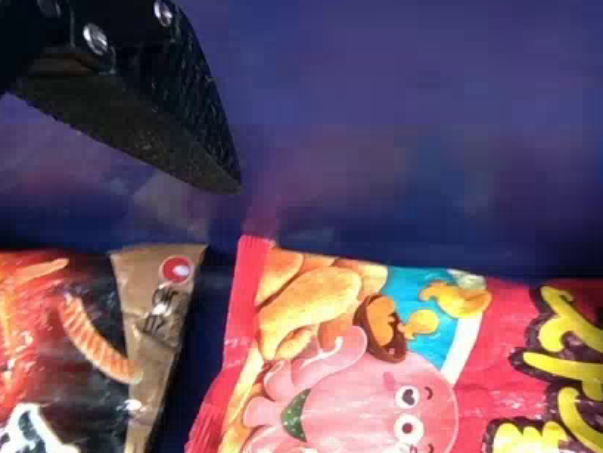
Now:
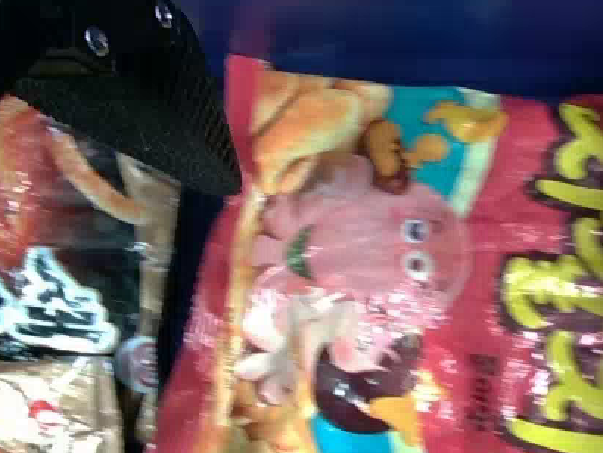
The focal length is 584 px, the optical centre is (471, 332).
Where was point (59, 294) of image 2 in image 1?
[38, 451]
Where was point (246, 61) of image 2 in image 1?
[258, 241]
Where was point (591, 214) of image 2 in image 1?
[571, 384]
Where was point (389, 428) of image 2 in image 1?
out of view
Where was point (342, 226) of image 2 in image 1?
[338, 390]
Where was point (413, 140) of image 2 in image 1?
[408, 315]
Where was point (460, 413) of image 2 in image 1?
out of view
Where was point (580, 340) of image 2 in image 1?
out of view
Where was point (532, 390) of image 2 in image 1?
out of view
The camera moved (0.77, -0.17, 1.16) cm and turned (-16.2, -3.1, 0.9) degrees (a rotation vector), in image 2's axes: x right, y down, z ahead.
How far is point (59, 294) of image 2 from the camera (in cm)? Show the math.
Same point in image 1: (38, 451)
Lens distortion: small
With the camera's turn undone = (38, 451) rotated by (16.2, 3.1, -0.9) degrees = (93, 289)
Shift in x = 93 - 59 = 34 px
Pixels from centre = 93 - 471 = -378 px
Depth = (focal length · move right - pixels from centre · move ahead) / shift = (584 · 0.77 - (-378) · 1.16) / 34 = (449.68 - (-438.48)) / 34 = 888.16 / 34 = 26.1 cm
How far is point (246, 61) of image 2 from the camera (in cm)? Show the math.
Same point in image 1: (258, 241)
Lens distortion: small
With the camera's turn undone = (258, 241) rotated by (16.2, 3.1, -0.9) degrees = (273, 66)
Shift in x = 273 - 246 = 27 px
Pixels from centre = 273 - 471 = -198 px
Depth = (focal length · move right - pixels from centre · move ahead) / shift = (584 · 0.77 - (-198) · 1.16) / 27 = (449.68 - (-229.68)) / 27 = 679.36 / 27 = 25.2 cm
